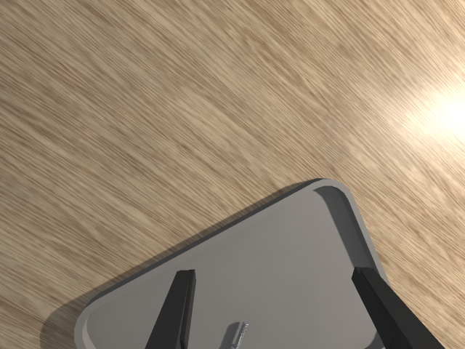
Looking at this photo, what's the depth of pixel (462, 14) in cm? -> 30.2 centimeters
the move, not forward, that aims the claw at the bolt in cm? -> left: 1.3 centimeters, down: 15.8 centimeters
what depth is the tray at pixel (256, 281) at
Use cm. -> 27.0 centimeters
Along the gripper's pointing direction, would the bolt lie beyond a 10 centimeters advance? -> no
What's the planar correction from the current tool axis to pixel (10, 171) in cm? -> left: 20.8 centimeters, up: 0.3 centimeters
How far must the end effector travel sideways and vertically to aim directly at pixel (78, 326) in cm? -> left: 15.3 centimeters, down: 11.7 centimeters
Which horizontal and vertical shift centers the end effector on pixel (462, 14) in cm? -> right: 24.4 centimeters, up: 12.4 centimeters
